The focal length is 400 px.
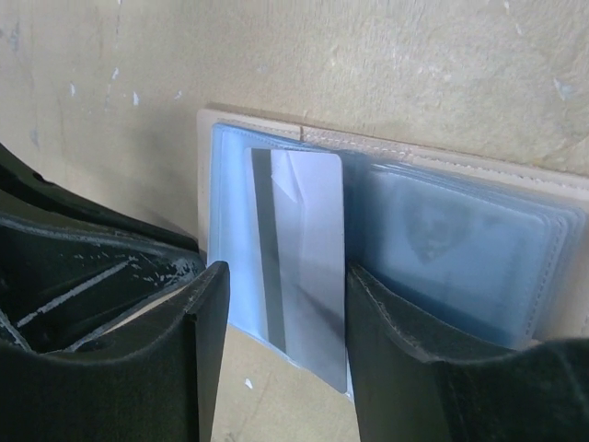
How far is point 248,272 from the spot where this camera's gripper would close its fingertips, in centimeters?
3.0

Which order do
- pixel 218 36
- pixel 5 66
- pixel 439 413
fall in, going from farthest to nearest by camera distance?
pixel 5 66 > pixel 218 36 > pixel 439 413

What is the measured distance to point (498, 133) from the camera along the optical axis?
0.367 ft

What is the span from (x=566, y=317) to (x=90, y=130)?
26.1 centimetres

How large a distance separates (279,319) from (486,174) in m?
0.096

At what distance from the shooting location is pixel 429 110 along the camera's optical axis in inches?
4.80

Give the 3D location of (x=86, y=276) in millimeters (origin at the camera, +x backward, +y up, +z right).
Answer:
(-168, -24, -89)

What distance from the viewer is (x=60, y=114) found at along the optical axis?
27.1cm

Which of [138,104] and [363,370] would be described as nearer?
[363,370]

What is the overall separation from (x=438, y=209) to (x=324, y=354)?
0.069 metres

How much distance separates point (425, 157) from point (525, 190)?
2.9cm

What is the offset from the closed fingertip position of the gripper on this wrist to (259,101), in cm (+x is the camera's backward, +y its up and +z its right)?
(-1.2, 6.5, -1.0)

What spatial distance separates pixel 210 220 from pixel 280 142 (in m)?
0.056

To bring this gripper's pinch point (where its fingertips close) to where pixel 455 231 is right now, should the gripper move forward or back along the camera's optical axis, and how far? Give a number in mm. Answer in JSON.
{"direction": "back", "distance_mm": 28}

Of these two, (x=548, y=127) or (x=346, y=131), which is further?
(x=346, y=131)

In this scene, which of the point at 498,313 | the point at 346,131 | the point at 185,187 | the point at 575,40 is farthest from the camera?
the point at 185,187

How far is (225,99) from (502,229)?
0.392ft

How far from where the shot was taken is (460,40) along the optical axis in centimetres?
11.2

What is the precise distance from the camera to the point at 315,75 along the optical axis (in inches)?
5.63

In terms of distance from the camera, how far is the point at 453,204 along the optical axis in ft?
0.393

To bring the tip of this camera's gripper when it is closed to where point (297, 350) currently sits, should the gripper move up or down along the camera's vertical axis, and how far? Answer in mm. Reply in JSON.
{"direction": "down", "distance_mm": 35}

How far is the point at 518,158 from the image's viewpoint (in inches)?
4.35

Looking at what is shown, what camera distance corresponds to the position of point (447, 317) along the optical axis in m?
0.128

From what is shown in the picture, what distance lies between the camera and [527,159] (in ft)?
0.358

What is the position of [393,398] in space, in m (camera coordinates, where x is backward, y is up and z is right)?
(-0.074, -0.033, 0.019)

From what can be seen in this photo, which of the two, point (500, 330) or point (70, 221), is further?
point (70, 221)

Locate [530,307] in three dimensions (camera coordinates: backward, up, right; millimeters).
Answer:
(-114, -25, 67)
